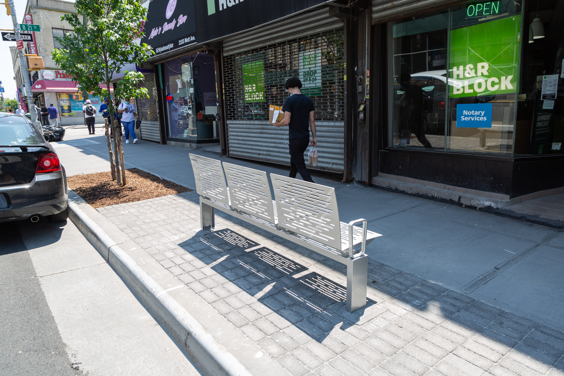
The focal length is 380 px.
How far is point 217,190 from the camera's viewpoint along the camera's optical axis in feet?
16.3

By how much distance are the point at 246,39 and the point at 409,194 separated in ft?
19.7

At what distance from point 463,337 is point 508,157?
376 centimetres

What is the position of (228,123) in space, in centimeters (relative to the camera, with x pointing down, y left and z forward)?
(-193, 160, 1137)

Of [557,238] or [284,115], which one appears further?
[284,115]

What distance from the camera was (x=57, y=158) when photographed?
5.52 meters

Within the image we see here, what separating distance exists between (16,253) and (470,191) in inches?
257

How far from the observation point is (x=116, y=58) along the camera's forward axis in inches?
293

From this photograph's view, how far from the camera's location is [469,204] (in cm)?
583

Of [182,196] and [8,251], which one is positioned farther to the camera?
[182,196]

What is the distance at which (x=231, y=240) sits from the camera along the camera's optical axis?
4.88 m

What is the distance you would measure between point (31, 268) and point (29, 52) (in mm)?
36546

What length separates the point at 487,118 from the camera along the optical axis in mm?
5832

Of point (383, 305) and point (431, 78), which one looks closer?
point (383, 305)

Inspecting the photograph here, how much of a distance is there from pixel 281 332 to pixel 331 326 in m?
0.40

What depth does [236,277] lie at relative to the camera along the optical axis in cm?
387

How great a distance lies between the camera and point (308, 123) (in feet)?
21.0

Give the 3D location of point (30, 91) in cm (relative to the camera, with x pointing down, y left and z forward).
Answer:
(-396, 1031, 1564)

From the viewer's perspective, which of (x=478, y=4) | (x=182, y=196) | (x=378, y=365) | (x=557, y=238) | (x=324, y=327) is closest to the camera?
(x=378, y=365)

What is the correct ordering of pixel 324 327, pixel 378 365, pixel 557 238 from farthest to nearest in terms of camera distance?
pixel 557 238 → pixel 324 327 → pixel 378 365

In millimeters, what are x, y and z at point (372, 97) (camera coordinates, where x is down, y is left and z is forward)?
(-1689, -1689, 7094)

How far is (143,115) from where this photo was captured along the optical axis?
17.2 m

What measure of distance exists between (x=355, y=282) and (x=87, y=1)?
705cm
